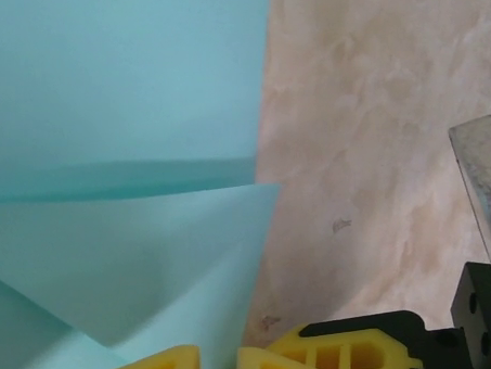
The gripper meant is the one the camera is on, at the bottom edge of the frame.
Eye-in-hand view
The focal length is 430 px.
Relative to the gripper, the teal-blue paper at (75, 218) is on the left.
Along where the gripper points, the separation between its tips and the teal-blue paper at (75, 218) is 0.6 inches.
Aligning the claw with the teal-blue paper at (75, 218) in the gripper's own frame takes 1.3 inches left and 1.1 inches up.
